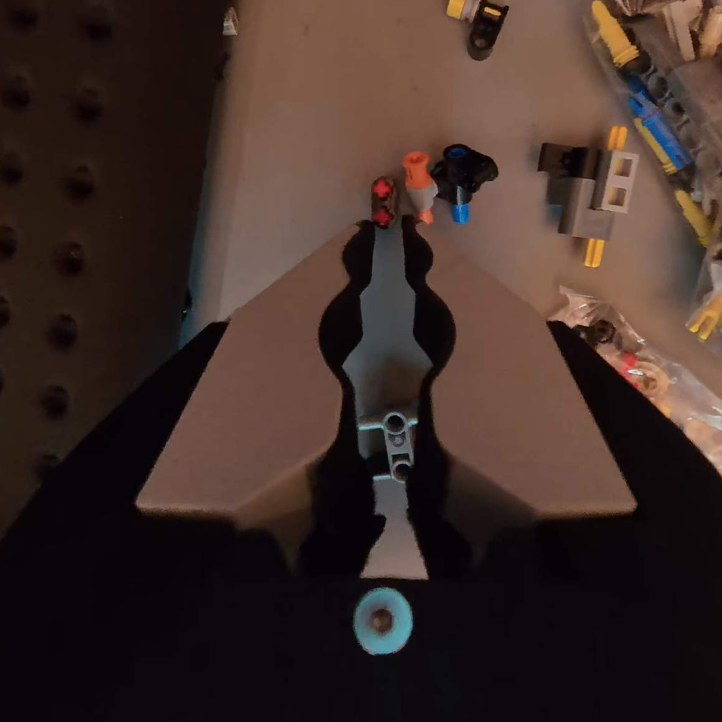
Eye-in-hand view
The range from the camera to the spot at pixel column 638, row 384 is one hundred fifty millimetres.
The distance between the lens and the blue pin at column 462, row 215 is one hundred forty-one millimetres.
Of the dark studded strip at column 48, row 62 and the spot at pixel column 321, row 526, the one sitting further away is the spot at pixel column 321, row 526.
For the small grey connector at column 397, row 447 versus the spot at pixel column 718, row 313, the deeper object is the small grey connector at column 397, row 447.
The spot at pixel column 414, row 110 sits one hundred forty-one millimetres from the camera.
